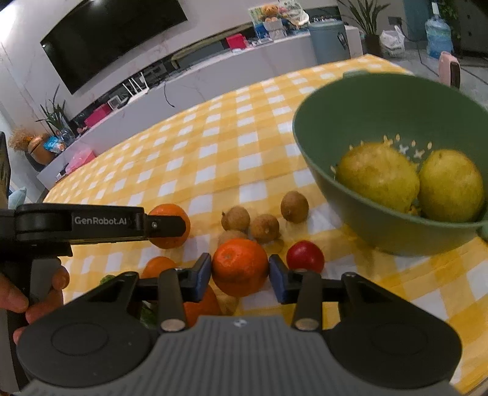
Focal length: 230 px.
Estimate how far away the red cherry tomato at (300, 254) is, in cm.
16.9
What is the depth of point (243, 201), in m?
0.246
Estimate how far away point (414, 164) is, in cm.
18.9
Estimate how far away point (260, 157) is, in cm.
28.6
